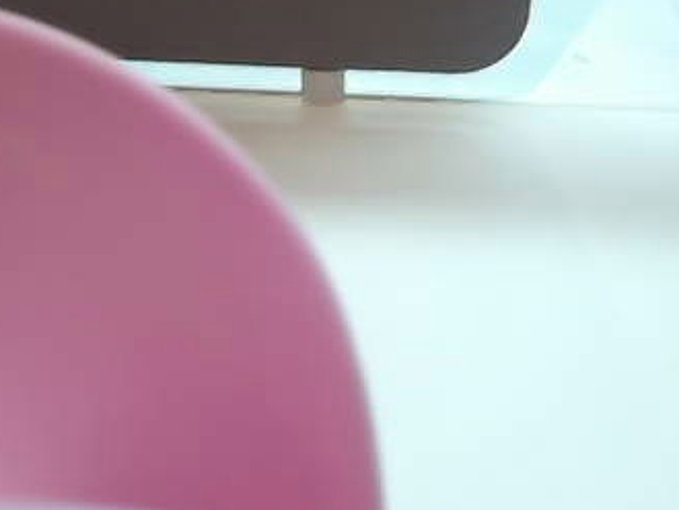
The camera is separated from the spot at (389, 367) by 33.8 cm.
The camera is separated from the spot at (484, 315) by 35.9 cm.
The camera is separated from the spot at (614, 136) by 46.0 cm.
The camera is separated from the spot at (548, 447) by 31.0 cm.
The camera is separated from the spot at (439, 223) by 40.6 cm.
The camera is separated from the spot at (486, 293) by 36.9 cm.
